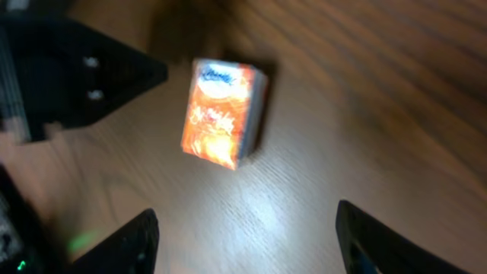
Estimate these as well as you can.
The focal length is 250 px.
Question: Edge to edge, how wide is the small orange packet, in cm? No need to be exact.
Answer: 5 cm

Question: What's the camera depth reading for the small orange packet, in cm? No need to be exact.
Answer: 17 cm

